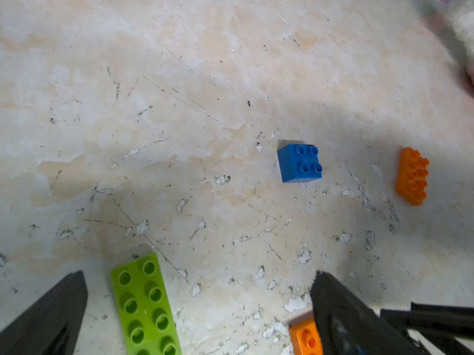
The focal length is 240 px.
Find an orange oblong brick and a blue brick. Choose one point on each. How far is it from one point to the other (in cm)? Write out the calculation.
Orange oblong brick: pixel (411, 184), depth: about 28.0 cm
Blue brick: pixel (299, 161), depth: about 22.5 cm
Offset in the image plane: about 15.7 cm
Depth offset = 28.0 - 22.5 = 5.5 cm
Straight-line distance = sqrt(offset in the image plane^2 + depth offset^2) = sqrt(15.7^2 + 5.5^2) = 16.6 cm
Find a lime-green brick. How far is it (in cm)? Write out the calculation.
Position in the image: (148, 327)
Opposite edges: (120, 317), (169, 305)
Span in the image = sqrt((169 - 120)^2 + (317 - 305)^2) = 50 px
Actual span: about 3.1 cm
Depth = focal length * actual span / span in the image = 240 * 3.1 / 50 = 14.9 cm
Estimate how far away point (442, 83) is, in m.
0.412
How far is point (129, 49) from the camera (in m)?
0.224
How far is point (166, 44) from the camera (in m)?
0.240
